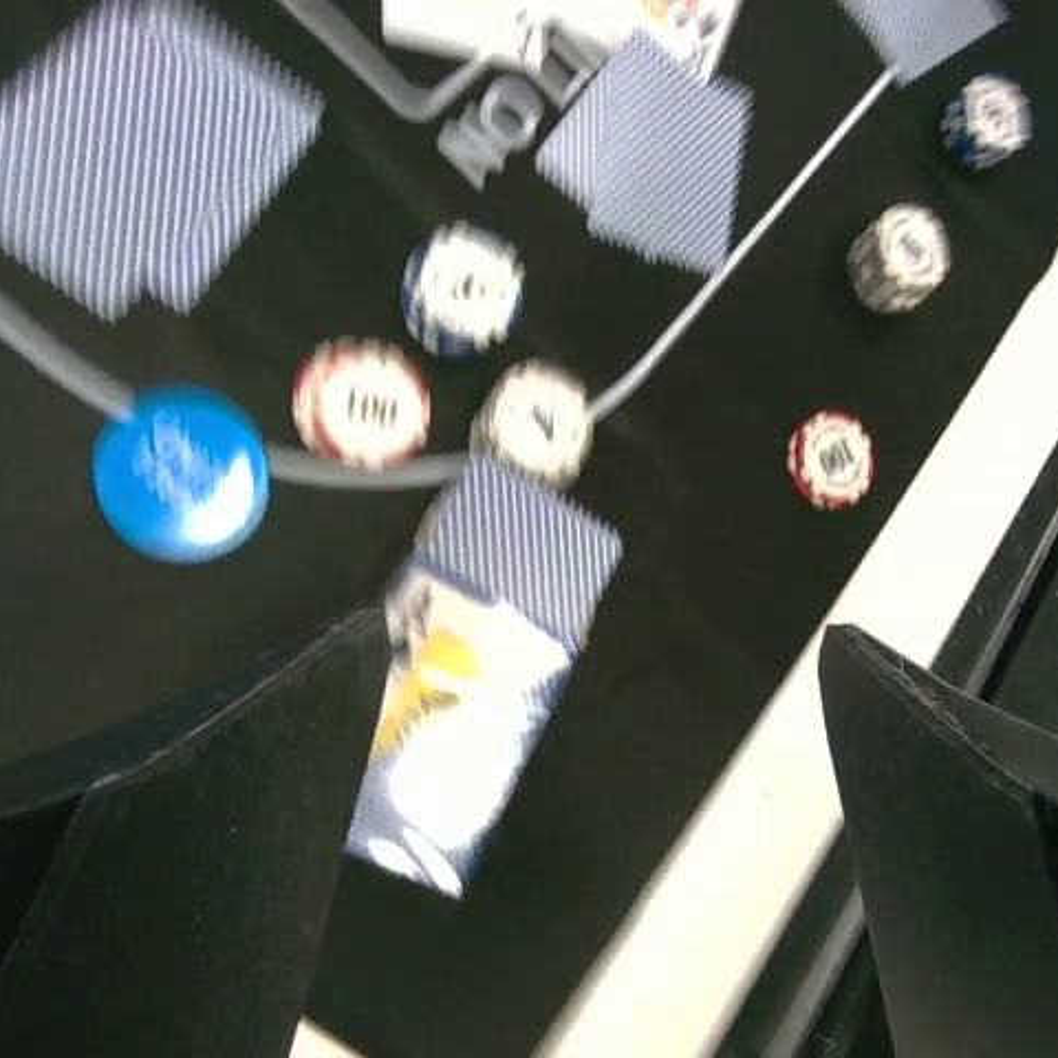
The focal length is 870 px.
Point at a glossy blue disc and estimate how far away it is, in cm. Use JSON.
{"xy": [181, 468], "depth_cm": 27.0}
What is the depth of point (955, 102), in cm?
43.5
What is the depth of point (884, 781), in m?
0.114
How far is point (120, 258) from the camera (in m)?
0.274
